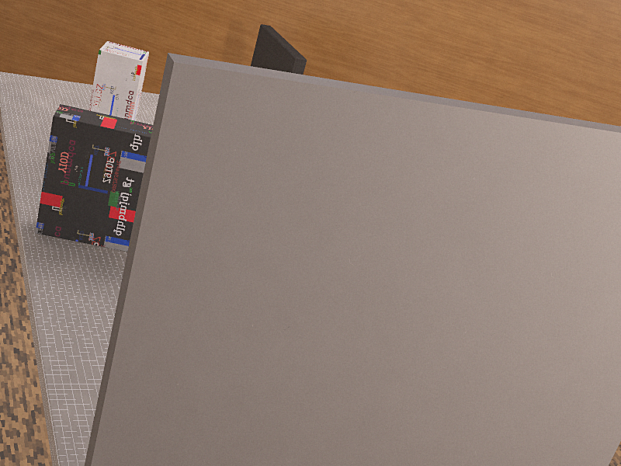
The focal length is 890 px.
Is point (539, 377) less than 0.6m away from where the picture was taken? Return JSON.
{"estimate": false}
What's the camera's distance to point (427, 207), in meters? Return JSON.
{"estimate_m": 0.726}
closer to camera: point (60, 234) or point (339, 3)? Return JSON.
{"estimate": "point (60, 234)"}
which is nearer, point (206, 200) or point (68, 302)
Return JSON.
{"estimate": "point (206, 200)"}
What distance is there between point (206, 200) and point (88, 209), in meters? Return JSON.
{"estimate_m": 0.713}
